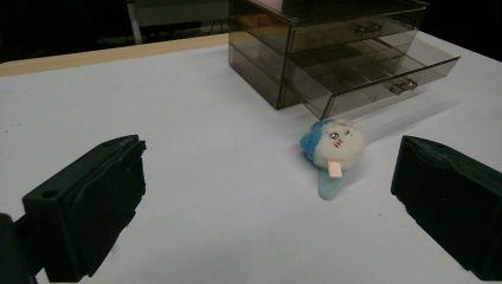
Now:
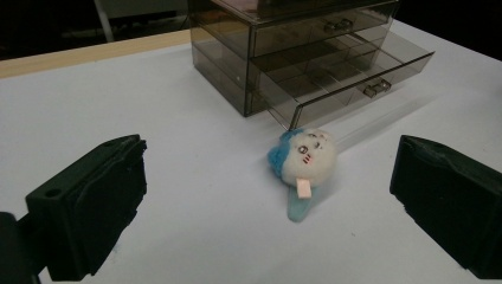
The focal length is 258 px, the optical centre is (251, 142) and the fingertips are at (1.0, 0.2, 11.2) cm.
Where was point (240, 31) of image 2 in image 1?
[278, 32]
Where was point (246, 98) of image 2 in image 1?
[280, 91]
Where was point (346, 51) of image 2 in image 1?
[373, 54]
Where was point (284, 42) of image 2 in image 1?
[316, 43]
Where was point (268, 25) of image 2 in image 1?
[306, 24]
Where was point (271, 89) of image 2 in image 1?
[305, 84]
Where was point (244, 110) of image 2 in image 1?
[277, 103]
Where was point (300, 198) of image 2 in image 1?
[331, 177]
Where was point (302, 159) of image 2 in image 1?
[333, 143]
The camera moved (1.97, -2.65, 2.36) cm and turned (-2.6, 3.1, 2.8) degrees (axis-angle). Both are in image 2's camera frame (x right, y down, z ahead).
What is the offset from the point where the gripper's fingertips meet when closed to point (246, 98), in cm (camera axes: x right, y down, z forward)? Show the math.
Same point in image 1: (280, 91)
Lens distortion: small
Without the rotation = (280, 91) rotated by (2.6, -3.1, -2.8) degrees = (263, 78)
Shift in y = 78 - 98 = -20 px
Pixels from centre = 78 - 142 = -64 px
Depth = (focal length * move down - pixels from centre * move ahead) / shift = (258 * (-2.65) - (-64) * 2.36) / (-20) = (-683.7 - (-151.04)) / (-20) = -532.66 / (-20) = 26.6 cm
Right of the camera = (x - centre x) * depth / focal length = (246 - 251) * 26.6 / 258 = -0.5 cm
Down from the camera = (y - centre y) * depth / focal length = (98 - 142) * 26.6 / 258 = -4.5 cm
From the fingertips = (right, down, depth) - fingertips = (-0.5, -4.5, 26.6) - (1.0, 0.2, 11.2) = (-1.5, -4.7, 15.4) cm
Between the fingers? no
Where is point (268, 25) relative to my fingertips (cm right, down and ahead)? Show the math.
Same point in image 1: (306, 24)
Lens distortion: small, but the parallax is too slight for a reliable depth
Depth ≈ 22.9 cm
Right of the camera = (x - centre x) * depth / focal length = (268 - 251) * 22.9 / 258 = 1.5 cm
Down from the camera = (y - centre y) * depth / focal length = (25 - 142) * 22.9 / 258 = -10.4 cm
From the fingertips = (right, down, depth) - fingertips = (1.5, -10.4, 22.9) - (1.0, 0.2, 11.2) = (0.5, -10.6, 11.7) cm
Between the fingers? no
